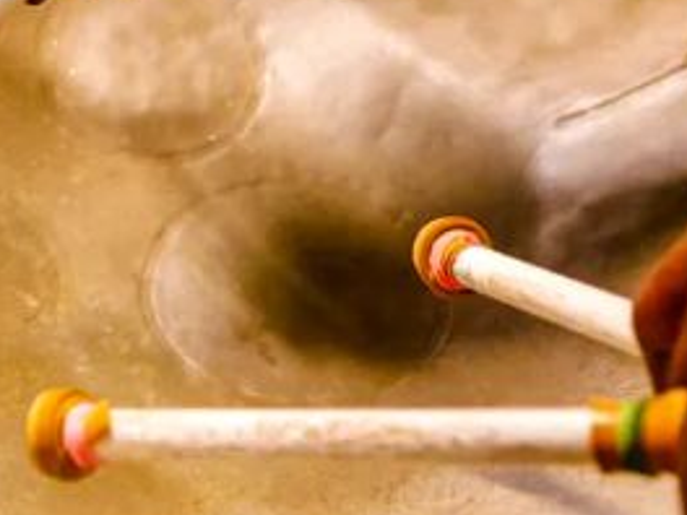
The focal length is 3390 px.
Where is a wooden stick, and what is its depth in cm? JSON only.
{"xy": [357, 435], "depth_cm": 69.8}
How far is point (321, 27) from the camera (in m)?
0.943
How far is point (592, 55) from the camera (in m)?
0.915
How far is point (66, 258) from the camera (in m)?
0.889
